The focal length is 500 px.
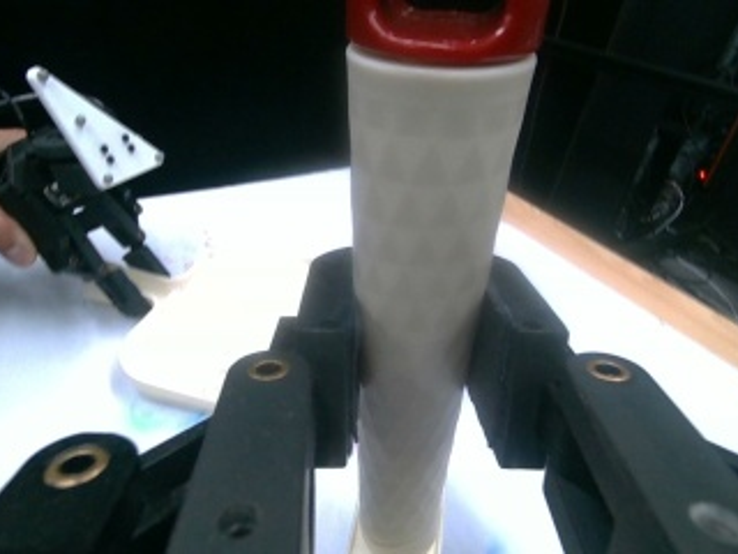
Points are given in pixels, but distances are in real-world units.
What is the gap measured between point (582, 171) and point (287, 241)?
46.51 inches

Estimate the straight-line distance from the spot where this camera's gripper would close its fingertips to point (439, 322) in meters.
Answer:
0.026

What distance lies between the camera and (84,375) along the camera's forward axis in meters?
0.332

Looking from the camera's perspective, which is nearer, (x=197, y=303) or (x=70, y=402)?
(x=70, y=402)

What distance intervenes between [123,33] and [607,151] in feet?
4.045

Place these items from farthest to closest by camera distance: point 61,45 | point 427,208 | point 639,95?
point 639,95 > point 61,45 > point 427,208

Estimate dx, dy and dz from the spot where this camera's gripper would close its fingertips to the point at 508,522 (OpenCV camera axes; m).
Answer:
(0.068, 0.126, 0.161)

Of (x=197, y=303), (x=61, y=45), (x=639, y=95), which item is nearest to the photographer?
(x=197, y=303)

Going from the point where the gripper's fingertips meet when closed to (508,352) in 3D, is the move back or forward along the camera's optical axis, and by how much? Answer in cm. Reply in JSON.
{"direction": "back", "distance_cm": 3.4}

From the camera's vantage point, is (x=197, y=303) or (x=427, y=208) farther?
(x=197, y=303)

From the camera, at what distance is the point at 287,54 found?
117.4 cm

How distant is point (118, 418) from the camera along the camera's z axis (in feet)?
1.004

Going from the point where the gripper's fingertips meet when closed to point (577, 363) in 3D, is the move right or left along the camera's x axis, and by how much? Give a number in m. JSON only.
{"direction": "right", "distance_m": 0.022}

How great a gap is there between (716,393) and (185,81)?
1.094 metres

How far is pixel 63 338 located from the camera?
358 mm

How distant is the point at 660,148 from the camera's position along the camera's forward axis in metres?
1.636

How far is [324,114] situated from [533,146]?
60.8cm

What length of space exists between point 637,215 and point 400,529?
74.27 inches

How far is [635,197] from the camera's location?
66.84 inches

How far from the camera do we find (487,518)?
275 millimetres

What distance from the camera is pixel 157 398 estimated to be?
0.322 meters

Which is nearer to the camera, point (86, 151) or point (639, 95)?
point (86, 151)

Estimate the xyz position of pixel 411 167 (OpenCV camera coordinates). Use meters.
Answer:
(0.006, -0.016, 0.072)

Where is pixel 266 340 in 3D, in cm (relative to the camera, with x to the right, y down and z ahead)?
(-7.7, 4.7, 37.4)

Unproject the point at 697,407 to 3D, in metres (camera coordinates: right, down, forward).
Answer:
(0.236, 0.094, 0.357)

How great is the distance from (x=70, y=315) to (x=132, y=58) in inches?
32.49

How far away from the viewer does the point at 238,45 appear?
3.615 ft
